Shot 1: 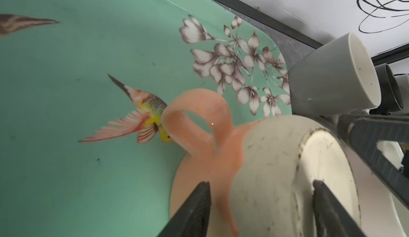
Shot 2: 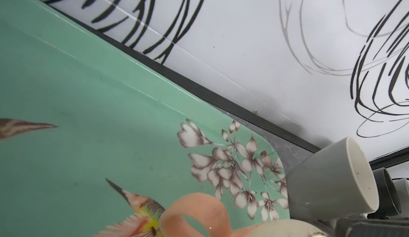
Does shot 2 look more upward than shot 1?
yes

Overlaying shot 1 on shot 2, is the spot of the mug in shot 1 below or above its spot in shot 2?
above

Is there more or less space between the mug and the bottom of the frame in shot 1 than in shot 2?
more

